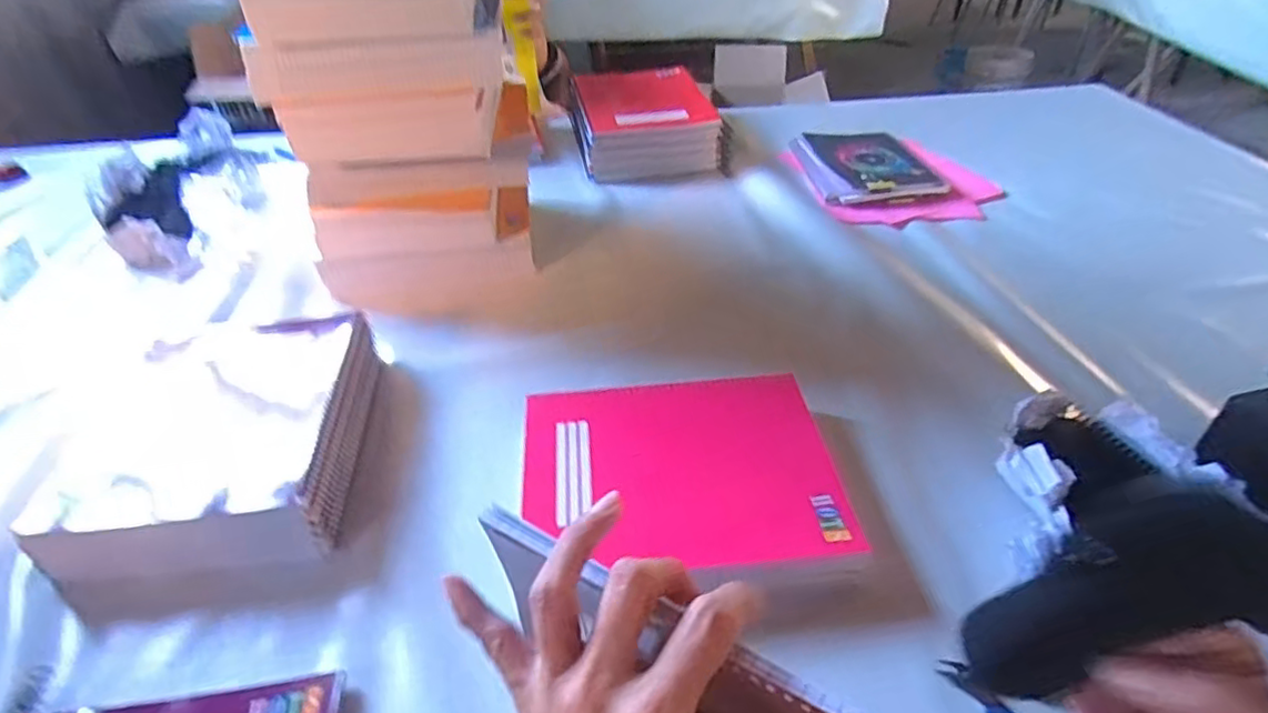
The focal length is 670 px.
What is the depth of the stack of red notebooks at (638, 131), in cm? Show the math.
Edges: (571, 124), (724, 125)
True size ≈ 25.5 cm
Apparent size = sqrt((724 - 571)^2 + (125 - 124)^2) = 153 px
Distance = focal length * true size / apparent size = 670 * 25.5 / 153 = 111.7 cm
